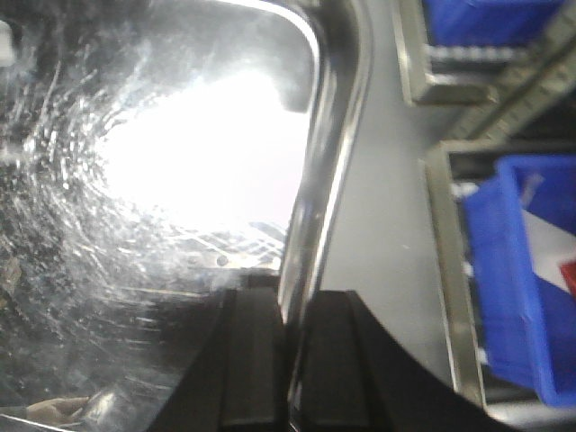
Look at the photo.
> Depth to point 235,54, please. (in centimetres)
Approx. 21.4 centimeters
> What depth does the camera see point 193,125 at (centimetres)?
Approx. 21.7 centimeters
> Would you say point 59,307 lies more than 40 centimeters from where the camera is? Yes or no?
No
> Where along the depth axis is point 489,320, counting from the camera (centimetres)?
Approx. 68.4 centimeters
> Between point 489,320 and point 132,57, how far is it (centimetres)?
Approx. 65.7 centimeters
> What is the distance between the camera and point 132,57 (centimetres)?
Approx. 21.2 centimeters
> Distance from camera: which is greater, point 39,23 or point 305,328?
Point 39,23
